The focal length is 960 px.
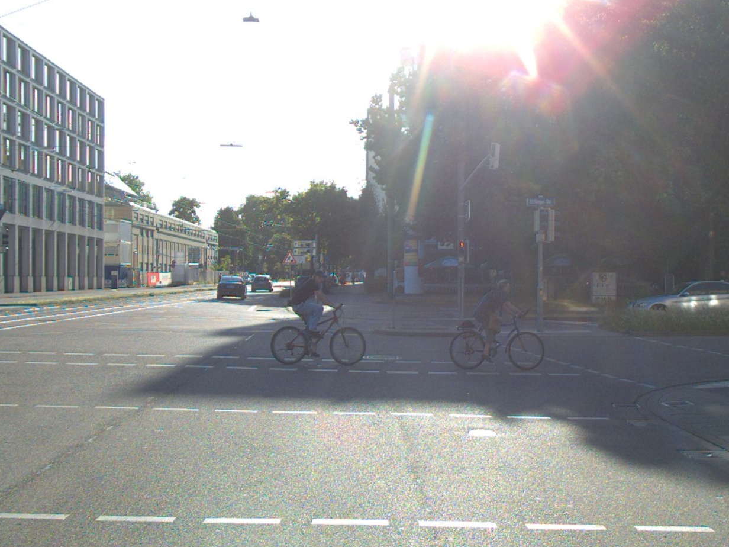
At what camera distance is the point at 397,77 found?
5127 cm

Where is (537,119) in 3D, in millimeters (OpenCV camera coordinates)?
(8470, -7177, 46581)

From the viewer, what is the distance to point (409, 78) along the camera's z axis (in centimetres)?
5117

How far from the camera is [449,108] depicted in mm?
46936

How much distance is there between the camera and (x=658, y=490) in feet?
24.1

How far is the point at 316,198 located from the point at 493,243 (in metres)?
30.2

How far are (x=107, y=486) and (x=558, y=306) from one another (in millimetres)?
40232

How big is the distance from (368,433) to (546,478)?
2550mm

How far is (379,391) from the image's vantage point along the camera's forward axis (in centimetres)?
1356

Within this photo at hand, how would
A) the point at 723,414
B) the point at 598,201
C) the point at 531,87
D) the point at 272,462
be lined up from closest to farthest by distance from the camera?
the point at 272,462 → the point at 723,414 → the point at 531,87 → the point at 598,201

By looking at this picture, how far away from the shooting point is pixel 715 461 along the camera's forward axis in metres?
8.61

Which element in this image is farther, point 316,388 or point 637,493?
point 316,388

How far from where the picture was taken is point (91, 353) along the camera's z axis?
1839 centimetres

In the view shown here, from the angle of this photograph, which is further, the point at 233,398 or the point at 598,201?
the point at 598,201

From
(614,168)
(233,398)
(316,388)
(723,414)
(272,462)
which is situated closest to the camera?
(272,462)

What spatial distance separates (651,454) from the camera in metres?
8.87

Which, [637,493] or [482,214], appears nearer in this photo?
[637,493]

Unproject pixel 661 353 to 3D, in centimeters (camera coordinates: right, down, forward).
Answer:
(611, 157, 1950)

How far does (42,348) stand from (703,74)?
32.5 m

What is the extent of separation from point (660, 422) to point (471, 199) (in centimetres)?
3513

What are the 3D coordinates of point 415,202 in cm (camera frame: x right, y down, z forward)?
(265, -351, 4964)

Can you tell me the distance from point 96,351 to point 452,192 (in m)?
28.6

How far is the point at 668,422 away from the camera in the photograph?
1094cm
